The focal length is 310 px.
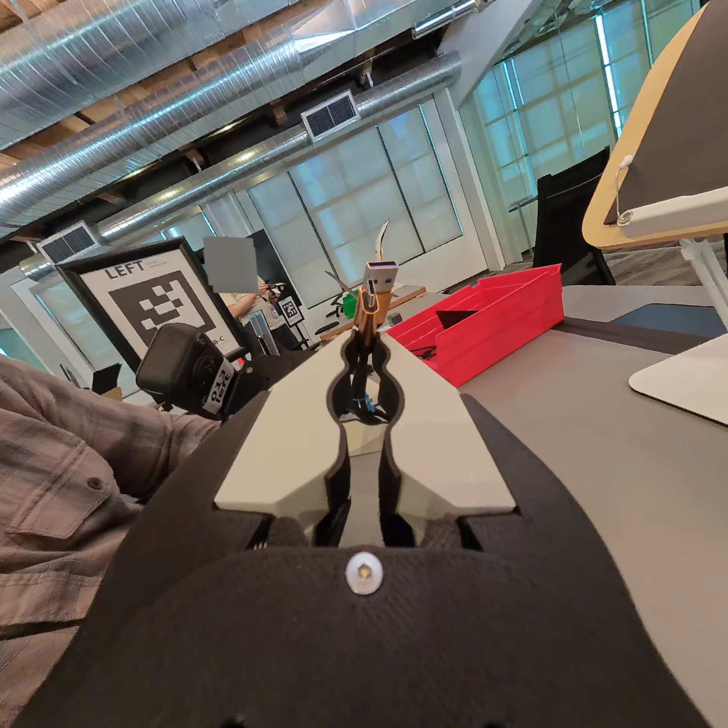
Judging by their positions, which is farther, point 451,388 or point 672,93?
point 672,93

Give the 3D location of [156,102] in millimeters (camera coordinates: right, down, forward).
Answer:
(-1738, -2196, 2561)

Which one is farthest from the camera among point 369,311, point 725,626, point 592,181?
point 592,181

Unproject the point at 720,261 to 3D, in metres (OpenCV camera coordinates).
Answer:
(2.399, -0.691, 2.057)

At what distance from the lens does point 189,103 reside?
2.59 metres

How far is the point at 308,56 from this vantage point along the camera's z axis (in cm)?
263.7

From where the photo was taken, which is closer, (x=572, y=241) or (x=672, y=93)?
(x=672, y=93)

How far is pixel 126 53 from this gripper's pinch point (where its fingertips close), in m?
3.13

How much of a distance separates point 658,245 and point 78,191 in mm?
5497

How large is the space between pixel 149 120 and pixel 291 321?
2.02 metres

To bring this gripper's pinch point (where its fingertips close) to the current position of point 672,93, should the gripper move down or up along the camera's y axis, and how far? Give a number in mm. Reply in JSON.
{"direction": "up", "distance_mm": 241}

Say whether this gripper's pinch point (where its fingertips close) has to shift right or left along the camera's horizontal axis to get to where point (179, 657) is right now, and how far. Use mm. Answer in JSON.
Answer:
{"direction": "left", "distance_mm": 25}

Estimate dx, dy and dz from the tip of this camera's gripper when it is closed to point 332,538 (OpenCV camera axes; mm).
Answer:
(-33, 196, 164)

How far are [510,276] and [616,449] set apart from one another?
0.46 m

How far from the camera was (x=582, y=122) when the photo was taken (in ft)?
15.28

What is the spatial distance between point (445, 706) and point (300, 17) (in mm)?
3819

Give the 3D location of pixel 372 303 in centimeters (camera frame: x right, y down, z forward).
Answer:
(0.4, -2.4, 12.1)

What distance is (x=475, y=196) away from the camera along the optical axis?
15.649 ft

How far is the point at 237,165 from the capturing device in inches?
156.67

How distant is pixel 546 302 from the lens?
53.9 centimetres

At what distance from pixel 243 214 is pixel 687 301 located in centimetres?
528.2

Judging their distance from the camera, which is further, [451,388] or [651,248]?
[651,248]

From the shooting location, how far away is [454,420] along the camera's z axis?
0.09 m

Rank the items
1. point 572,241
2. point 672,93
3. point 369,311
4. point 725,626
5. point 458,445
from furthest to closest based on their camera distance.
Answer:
point 572,241
point 672,93
point 725,626
point 369,311
point 458,445

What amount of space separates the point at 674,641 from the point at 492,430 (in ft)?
0.64

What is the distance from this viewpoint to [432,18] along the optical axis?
2926 mm

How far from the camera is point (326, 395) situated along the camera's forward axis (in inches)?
3.66
